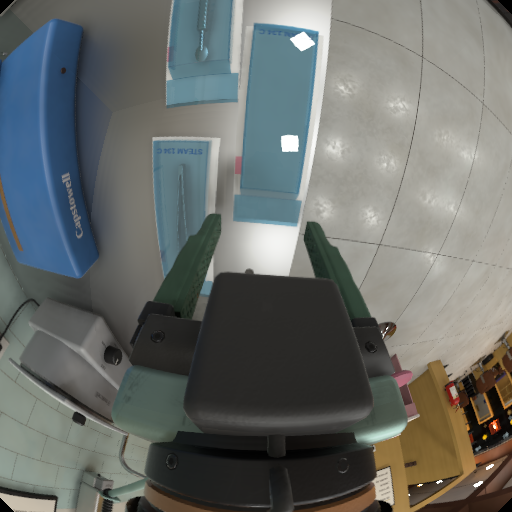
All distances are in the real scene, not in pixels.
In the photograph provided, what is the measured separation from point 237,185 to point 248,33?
133mm

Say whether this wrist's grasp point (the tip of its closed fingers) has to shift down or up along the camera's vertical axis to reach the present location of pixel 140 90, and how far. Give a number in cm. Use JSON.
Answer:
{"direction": "up", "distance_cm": 11.6}

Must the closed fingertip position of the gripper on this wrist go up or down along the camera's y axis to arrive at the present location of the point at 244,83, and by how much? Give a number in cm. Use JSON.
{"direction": "up", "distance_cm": 10.7}

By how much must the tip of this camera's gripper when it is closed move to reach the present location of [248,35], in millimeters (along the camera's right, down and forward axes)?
(-12, -143, -69)

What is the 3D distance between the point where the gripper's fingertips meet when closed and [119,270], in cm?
19.5

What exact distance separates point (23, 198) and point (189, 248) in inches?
8.51

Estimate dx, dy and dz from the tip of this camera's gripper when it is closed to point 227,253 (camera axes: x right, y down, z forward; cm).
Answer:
(-3.5, 2.1, 4.4)

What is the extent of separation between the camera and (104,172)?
16.2 cm

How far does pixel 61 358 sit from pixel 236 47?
1.393ft

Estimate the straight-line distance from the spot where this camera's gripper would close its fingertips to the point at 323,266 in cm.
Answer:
6.7

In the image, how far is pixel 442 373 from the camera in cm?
207.4

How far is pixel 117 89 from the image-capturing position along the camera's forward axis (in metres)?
0.117

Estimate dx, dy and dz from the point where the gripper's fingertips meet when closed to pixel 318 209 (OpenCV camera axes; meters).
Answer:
(0.325, -0.222, 0.904)

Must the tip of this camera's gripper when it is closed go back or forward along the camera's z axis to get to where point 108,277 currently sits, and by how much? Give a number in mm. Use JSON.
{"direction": "forward", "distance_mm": 72}

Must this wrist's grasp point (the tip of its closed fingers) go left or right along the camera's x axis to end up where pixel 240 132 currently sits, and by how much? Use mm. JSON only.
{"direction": "left", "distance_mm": 18}

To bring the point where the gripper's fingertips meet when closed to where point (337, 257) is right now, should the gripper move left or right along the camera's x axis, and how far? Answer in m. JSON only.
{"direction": "right", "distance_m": 0.042}

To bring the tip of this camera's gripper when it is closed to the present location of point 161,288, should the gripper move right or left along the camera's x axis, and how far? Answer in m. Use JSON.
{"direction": "left", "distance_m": 0.048}

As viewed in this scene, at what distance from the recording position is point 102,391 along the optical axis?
0.251m

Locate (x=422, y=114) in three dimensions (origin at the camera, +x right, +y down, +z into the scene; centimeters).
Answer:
(89.4, -76.0, 70.4)

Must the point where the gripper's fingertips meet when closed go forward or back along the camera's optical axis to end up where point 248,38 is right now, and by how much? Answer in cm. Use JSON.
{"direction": "back", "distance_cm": 6.7}
